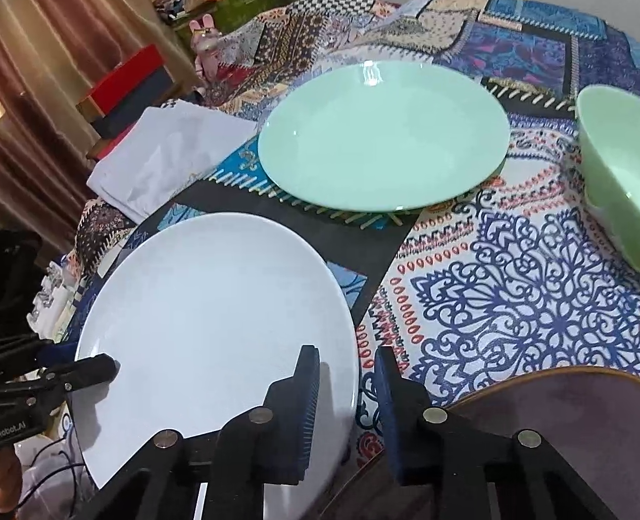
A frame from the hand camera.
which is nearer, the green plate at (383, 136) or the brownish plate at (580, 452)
brownish plate

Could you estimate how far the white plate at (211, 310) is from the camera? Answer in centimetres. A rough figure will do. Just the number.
17

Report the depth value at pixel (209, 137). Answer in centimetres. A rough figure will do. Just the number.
52

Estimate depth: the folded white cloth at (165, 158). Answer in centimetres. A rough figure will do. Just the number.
56

